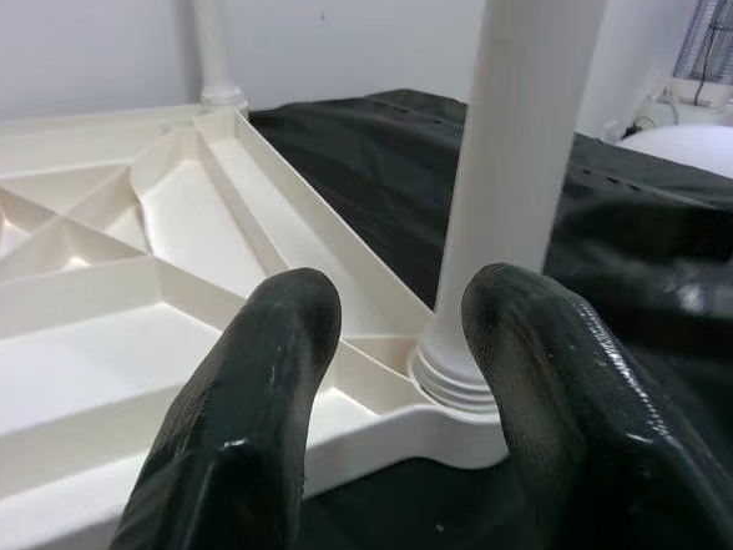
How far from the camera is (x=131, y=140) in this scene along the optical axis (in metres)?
0.48

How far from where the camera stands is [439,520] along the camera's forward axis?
0.18 m

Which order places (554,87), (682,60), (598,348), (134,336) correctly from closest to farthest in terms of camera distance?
(598,348) < (554,87) < (134,336) < (682,60)

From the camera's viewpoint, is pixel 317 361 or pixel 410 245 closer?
pixel 317 361

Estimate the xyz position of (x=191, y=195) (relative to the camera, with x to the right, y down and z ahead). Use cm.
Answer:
(-14.0, -6.3, 40.6)

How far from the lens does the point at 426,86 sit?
0.81m

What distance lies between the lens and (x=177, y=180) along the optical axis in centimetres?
43.1

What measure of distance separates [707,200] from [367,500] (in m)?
0.40

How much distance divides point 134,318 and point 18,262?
92mm

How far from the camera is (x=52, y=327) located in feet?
0.86

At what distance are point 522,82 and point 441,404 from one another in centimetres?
11.9

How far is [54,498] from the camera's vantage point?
0.17 meters

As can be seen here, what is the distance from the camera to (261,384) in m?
0.06

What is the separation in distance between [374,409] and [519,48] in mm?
148

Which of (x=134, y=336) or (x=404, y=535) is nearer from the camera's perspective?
(x=404, y=535)

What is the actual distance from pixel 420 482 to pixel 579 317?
5.43 inches

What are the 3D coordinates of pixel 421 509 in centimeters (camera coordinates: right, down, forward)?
(1.9, 8.2, 18.0)

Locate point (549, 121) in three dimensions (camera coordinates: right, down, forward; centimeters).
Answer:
(6.2, -5.2, 17.3)

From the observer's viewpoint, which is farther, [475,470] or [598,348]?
[475,470]

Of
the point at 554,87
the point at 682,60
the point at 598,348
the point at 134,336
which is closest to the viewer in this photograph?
the point at 598,348

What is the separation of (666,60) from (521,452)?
4.008 feet

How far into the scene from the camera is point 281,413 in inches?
2.41

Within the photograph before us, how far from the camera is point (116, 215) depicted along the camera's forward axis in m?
0.38
